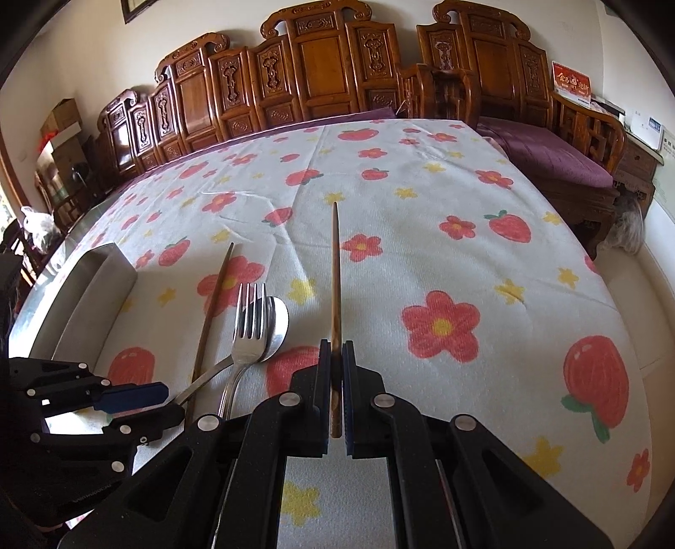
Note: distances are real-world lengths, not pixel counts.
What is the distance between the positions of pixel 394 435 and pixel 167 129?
5.610 feet

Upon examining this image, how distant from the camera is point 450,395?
5.17 inches

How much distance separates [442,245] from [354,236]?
8.0 cm

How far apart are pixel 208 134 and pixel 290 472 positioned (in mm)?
1492

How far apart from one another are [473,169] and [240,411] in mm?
380

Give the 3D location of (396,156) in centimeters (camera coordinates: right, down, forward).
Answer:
(8.9, -18.8, 34.3)

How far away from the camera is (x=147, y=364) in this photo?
0.576ft

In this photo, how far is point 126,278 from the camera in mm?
240

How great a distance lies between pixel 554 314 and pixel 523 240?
0.085 metres

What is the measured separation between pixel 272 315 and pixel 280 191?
20.6 cm

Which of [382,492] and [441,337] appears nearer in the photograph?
[382,492]

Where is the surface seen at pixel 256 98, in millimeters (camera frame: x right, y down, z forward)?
(-385, -902, 976)

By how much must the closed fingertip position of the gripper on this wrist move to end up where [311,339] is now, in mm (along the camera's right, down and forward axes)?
(-18, 0, 43)

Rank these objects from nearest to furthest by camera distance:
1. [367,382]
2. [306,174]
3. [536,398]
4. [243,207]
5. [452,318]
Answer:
1. [367,382]
2. [536,398]
3. [452,318]
4. [243,207]
5. [306,174]

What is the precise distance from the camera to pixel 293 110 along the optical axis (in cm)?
100.9

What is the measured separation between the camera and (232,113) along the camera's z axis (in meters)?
1.027

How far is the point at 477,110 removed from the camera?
0.491 meters

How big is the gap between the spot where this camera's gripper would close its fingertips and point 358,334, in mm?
43

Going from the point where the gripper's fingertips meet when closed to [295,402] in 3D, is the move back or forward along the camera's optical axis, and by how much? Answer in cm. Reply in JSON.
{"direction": "back", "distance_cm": 5.2}

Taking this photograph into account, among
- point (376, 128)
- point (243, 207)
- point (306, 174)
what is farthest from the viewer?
point (376, 128)

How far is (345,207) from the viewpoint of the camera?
26.9 centimetres

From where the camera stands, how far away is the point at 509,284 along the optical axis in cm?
17.2

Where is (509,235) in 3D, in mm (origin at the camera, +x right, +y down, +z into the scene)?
(167, -48, 207)

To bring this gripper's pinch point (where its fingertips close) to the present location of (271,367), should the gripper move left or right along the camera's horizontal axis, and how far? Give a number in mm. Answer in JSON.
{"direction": "left", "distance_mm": 44}

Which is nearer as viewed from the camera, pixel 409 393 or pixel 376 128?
pixel 409 393

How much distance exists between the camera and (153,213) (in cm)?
38.7

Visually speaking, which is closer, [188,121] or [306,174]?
[306,174]
